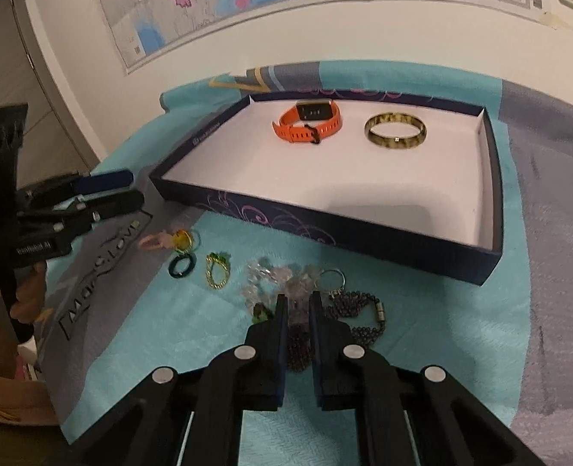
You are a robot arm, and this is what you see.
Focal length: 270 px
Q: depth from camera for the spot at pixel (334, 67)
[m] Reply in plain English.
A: 0.315 meters or so.
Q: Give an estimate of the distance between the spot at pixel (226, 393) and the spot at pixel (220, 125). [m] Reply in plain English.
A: It's about 0.311 meters.
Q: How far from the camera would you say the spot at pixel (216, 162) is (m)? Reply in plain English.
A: Roughly 0.277 meters.
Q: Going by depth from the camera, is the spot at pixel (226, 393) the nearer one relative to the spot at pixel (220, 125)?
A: Yes
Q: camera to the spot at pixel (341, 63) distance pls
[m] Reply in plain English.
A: The depth is 0.310 meters.
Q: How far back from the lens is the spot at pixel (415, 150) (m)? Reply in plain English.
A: About 0.205 meters.
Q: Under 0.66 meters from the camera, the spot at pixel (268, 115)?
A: Yes
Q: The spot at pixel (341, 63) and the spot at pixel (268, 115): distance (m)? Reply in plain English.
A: Roughly 0.129 meters.
